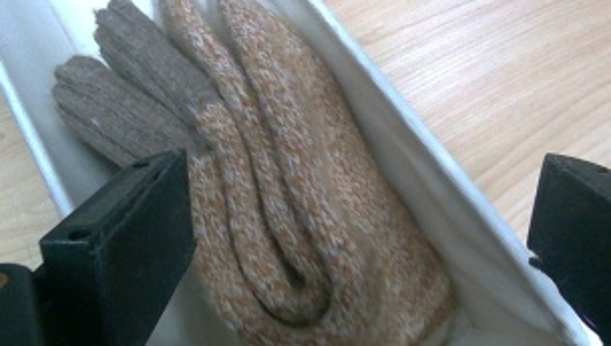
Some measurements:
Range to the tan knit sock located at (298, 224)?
13.0cm
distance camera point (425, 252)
16.8cm
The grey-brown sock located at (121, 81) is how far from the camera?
15.6cm
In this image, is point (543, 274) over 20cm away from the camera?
no
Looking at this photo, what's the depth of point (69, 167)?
15.0cm
